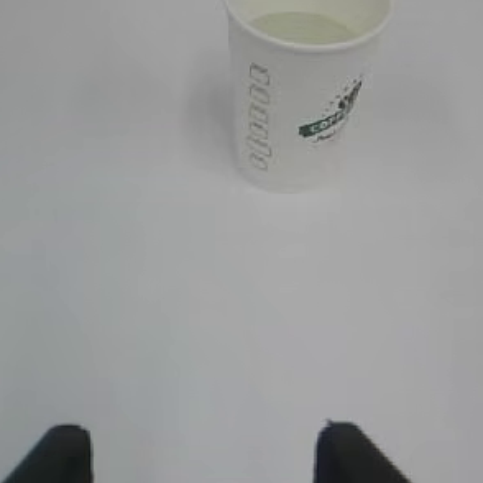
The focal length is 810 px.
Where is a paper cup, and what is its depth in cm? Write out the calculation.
Location: (306, 68)
Opposite edges: (232, 73), (370, 62)
Size in the image = √((370 - 232)² + (73 - 62)²) = 138 px
True size ≈ 7.1 cm
Depth = focal length · true size / size in the image = 810 · 7.1 / 138 = 41.7 cm
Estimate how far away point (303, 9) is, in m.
0.458
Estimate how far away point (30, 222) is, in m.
0.463
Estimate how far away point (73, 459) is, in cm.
10.5
